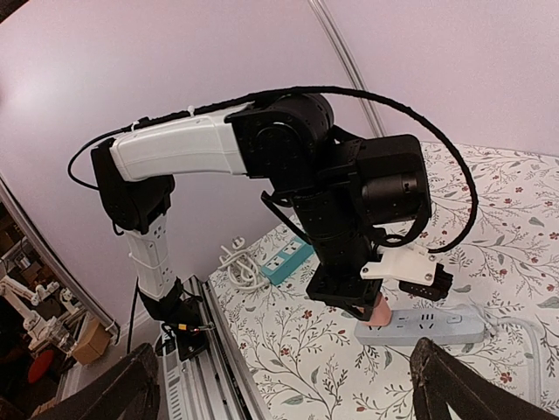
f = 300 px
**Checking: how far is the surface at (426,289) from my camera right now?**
About 263 mm.

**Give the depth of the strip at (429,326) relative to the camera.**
About 314 mm.

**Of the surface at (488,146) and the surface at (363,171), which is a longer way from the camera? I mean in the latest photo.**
The surface at (488,146).

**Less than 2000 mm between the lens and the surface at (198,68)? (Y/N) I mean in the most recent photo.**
Y.

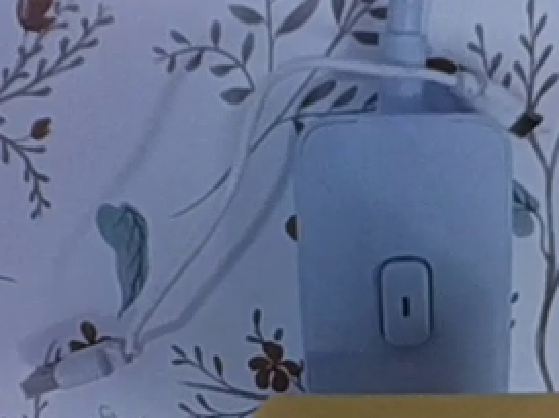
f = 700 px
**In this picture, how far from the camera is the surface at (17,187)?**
About 178 mm.

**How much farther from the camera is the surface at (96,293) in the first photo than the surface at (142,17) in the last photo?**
528 mm.

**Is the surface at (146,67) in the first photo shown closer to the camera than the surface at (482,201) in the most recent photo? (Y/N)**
N.

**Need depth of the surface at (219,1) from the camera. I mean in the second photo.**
About 164 mm.

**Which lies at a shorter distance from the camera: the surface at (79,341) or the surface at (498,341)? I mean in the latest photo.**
The surface at (498,341).

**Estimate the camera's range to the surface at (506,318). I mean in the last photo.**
About 137 mm.

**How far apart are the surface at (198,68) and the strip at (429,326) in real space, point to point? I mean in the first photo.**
About 738 mm.

